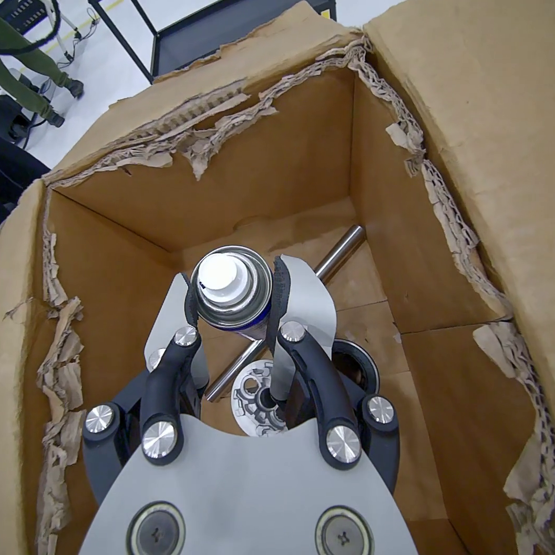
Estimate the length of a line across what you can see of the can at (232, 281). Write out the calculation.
Actual size ≈ 3.8 cm
Edges: (224, 330), (239, 245)
Apparent size = √((239 - 224)² + (330 - 245)²) = 86 px
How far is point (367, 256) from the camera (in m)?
0.24
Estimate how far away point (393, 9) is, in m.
0.11
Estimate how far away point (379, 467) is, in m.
0.06
